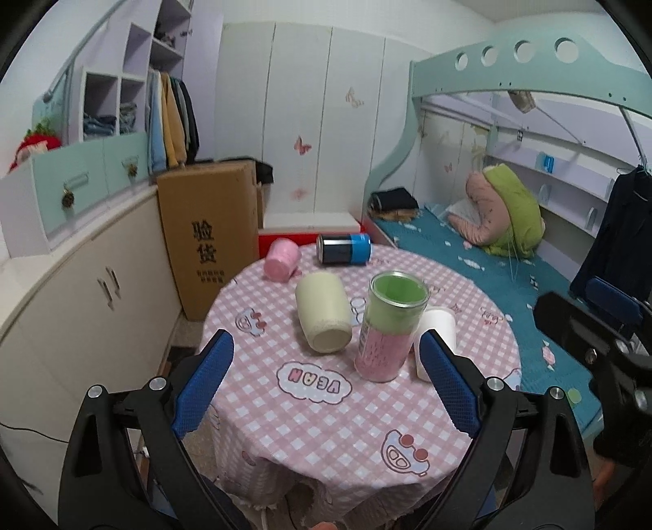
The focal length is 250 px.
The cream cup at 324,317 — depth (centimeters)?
Estimated at 31.7 cm.

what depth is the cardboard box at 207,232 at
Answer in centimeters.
Roughly 106.6 cm from the viewpoint.

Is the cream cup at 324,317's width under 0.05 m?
No

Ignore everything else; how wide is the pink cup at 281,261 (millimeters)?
I'd estimate 66 mm.

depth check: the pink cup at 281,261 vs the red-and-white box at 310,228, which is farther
It's the red-and-white box.

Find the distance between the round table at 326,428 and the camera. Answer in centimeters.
Depth: 23.8 cm.

